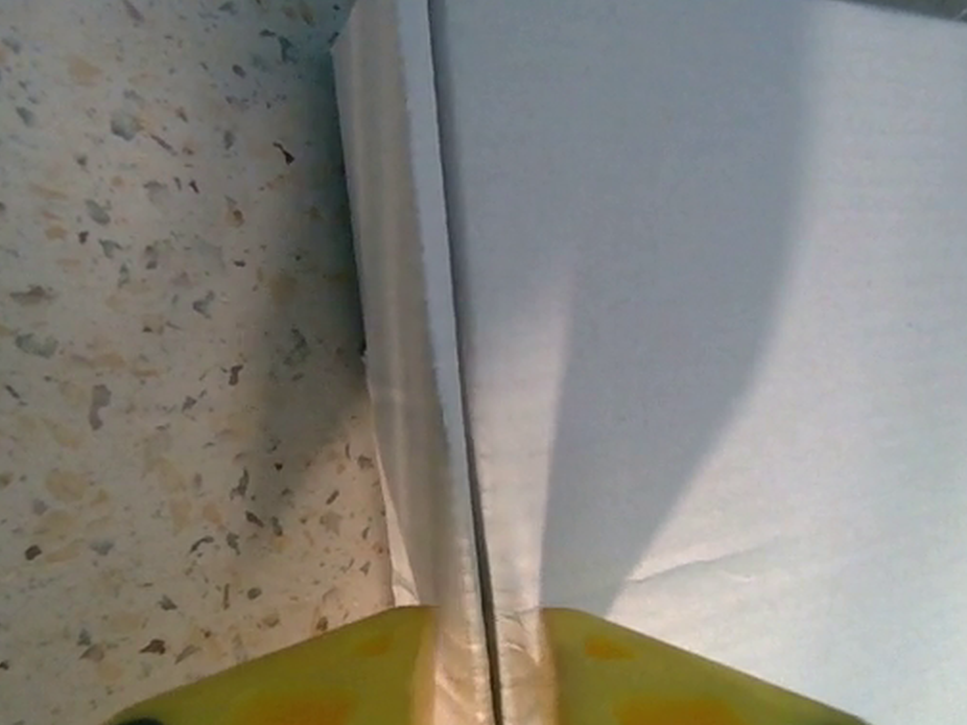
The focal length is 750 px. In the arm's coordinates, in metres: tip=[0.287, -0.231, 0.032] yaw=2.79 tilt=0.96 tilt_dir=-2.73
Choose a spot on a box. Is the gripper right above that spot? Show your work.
Box: pixel (762, 302)
Going straight down, the gripper lands at: (476, 649)
Error right in the image: about 0.055 m
Error up in the image: about 0.051 m
Image right, in the arm's axes = (cos(yaw), sin(yaw)) = (cos(2.79), sin(2.79)) = (-0.939, 0.344)
Image up, in the arm's axes = (-sin(yaw), cos(yaw)) = (-0.344, -0.939)
Move = error right * image right + error up * image up = 0.055 * (-0.939, 0.344) + 0.051 * (-0.344, -0.939) = (-0.069, -0.029) m
Target = tip + move = (0.287, -0.231) + (-0.069, -0.029) = (0.218, -0.260) m
Distance to move = sqrt((-0.069)^2 + (-0.029)^2) = 0.075 m
Lined up (within 0.02 m)? 0.075 >= 0.02, so no
